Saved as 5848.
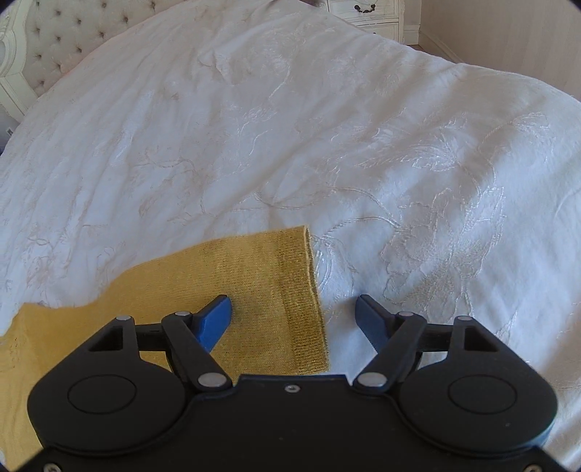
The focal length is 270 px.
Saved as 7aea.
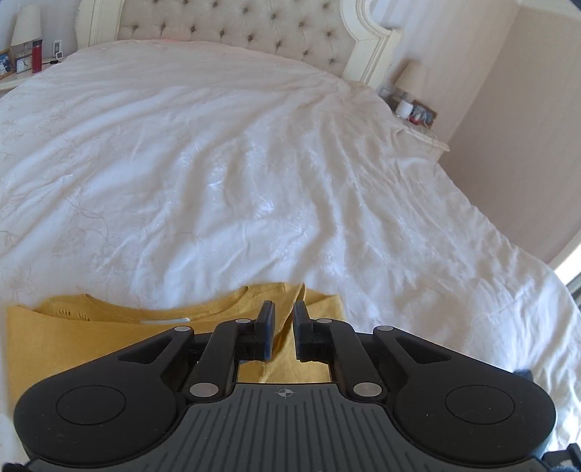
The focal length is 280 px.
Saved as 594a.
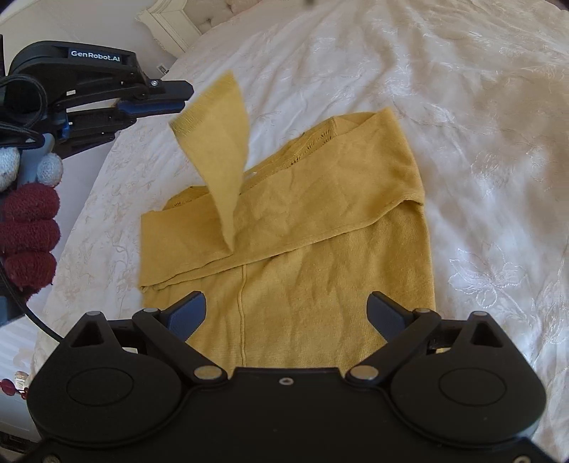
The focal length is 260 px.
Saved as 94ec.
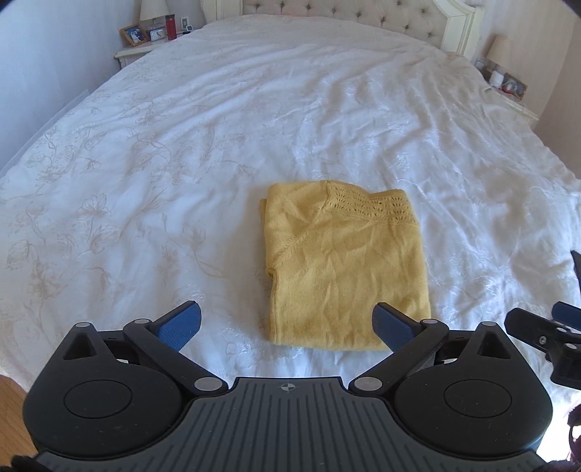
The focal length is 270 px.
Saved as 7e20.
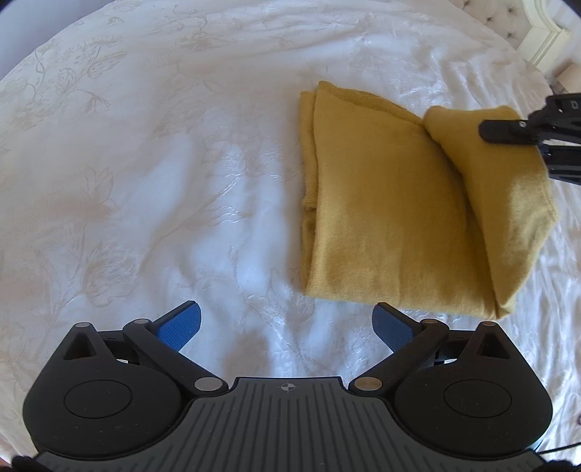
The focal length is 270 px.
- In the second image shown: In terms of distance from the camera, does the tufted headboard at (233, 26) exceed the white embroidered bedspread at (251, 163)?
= yes
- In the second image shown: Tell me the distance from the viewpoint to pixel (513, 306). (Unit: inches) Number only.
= 15.4
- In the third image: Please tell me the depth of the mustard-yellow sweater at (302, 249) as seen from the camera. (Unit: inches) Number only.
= 10.6
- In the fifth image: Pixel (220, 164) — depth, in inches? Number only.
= 8.5
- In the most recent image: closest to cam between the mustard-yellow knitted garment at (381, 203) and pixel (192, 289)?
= pixel (192, 289)
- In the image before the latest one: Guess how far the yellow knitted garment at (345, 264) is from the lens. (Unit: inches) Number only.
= 12.2
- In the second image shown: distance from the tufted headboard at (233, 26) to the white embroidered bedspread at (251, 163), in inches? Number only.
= 43.2
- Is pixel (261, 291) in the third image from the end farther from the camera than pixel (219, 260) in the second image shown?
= no
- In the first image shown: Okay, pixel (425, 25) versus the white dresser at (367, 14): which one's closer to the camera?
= white dresser at (367, 14)
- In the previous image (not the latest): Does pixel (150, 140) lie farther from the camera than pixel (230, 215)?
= yes
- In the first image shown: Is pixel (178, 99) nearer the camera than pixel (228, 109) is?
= no
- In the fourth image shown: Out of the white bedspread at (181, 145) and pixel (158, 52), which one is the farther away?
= pixel (158, 52)
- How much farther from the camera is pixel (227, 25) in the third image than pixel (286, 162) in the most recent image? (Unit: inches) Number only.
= 28.8
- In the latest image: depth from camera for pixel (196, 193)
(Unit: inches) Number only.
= 8.1
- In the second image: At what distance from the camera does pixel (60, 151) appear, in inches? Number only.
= 15.0
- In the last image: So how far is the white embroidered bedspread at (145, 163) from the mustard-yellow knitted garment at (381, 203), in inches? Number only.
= 8.3
